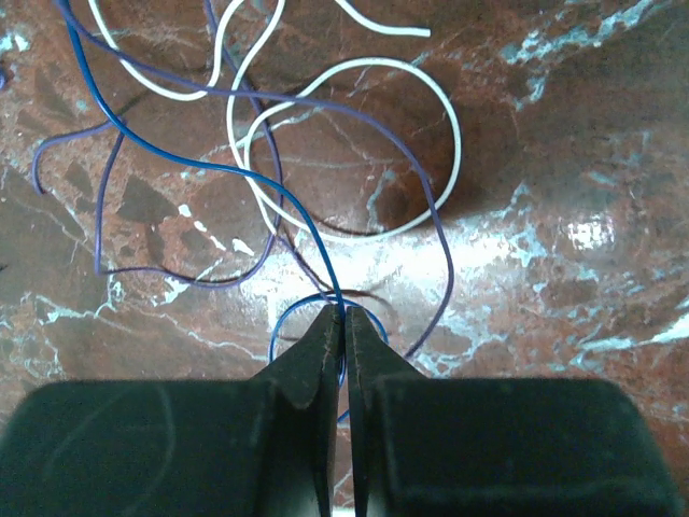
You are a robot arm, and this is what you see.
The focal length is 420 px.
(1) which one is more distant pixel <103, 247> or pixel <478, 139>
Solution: Pixel <103, 247>
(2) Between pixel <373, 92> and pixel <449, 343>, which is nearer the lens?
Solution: Pixel <373, 92>
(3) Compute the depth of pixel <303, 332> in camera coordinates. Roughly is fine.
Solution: 207 millimetres
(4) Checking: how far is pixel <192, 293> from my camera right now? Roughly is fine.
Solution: 211 millimetres
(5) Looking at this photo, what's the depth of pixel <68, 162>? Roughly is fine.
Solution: 189 millimetres
